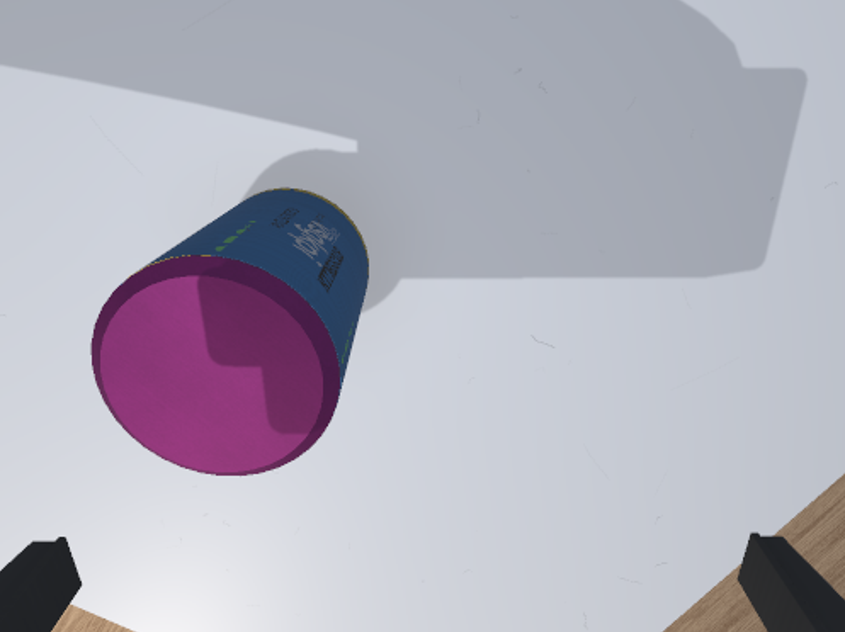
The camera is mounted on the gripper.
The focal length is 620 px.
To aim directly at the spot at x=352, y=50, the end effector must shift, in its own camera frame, up.
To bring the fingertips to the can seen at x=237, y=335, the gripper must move 4.8 centimeters to the left, 0.8 centimeters up and 7.4 centimeters forward.
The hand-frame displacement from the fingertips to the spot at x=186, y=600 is 14.1 centimeters to the left, 20.5 centimeters down and 18.6 centimeters forward.
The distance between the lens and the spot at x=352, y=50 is 24.3 centimeters.
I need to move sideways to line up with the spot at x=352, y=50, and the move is 2.7 centimeters to the left.
